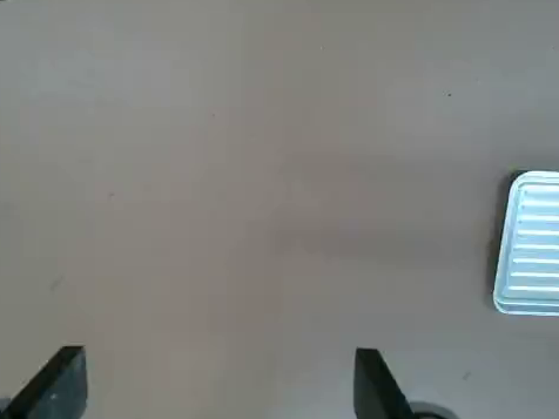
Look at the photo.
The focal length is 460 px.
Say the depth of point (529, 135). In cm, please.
61.1

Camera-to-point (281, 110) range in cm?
58.0

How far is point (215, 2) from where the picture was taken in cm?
54.8

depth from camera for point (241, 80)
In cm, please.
56.9

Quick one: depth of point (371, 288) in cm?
63.8

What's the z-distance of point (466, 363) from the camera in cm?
67.2

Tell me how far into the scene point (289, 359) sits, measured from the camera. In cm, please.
65.1

